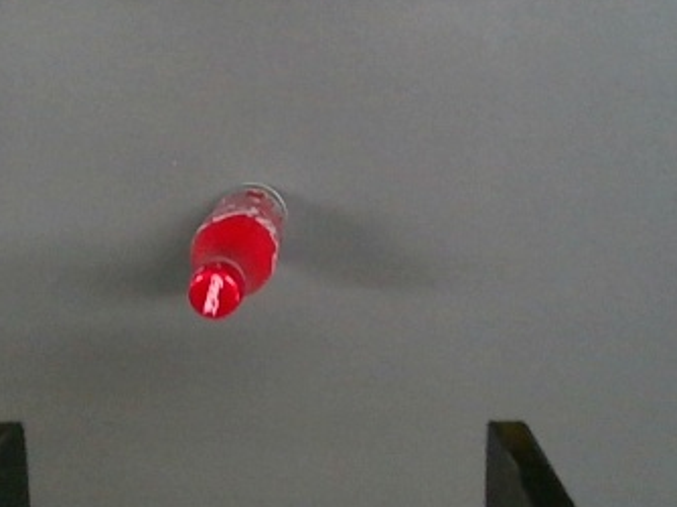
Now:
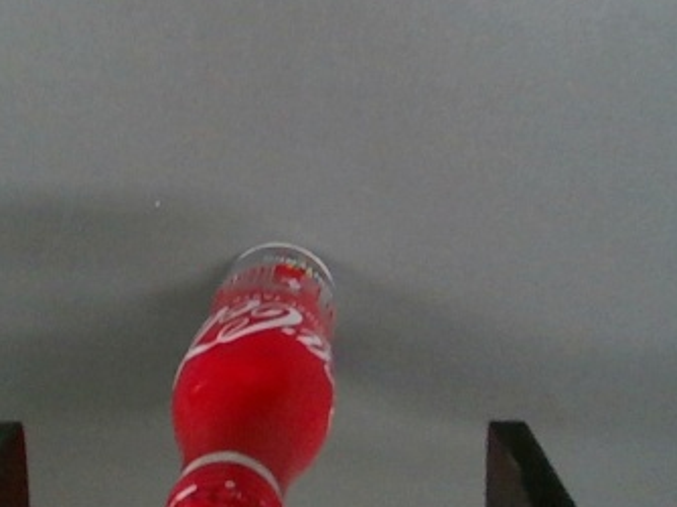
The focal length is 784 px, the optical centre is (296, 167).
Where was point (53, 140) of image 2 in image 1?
[109, 128]
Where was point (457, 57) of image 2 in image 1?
[348, 63]
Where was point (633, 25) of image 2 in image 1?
[453, 37]
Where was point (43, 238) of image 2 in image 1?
[105, 188]
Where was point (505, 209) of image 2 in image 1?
[385, 153]
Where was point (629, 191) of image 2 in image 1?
[459, 138]
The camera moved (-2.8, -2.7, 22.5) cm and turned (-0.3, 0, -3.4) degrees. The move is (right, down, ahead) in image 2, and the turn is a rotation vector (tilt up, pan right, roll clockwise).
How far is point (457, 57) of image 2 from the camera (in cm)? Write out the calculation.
In image 1: (348, 63)
Lens distortion: small
Without the rotation = (348, 63) rotated by (0.3, 0, 3.4) degrees = (354, 62)
Shift in x = 354 - 457 = -103 px
Pixels from centre = 354 - 296 = 58 px
Depth = (focal length * move right - pixels from centre * move ahead) / shift = (784 * (-2.8) - 58 * 22.5) / (-103) = (-2195.2 - 1305) / (-103) = -3500.2 / (-103) = 34.0 cm
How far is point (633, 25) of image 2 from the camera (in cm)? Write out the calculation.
In image 1: (453, 37)
Lens distortion: small
Without the rotation = (453, 37) rotated by (0.3, 0, 3.4) degrees = (461, 42)
Shift in x = 461 - 633 = -172 px
Pixels from centre = 461 - 296 = 165 px
Depth = (focal length * move right - pixels from centre * move ahead) / shift = (784 * (-2.8) - 165 * 22.5) / (-172) = (-2195.2 - 3712.5) / (-172) = -5907.7 / (-172) = 34.3 cm
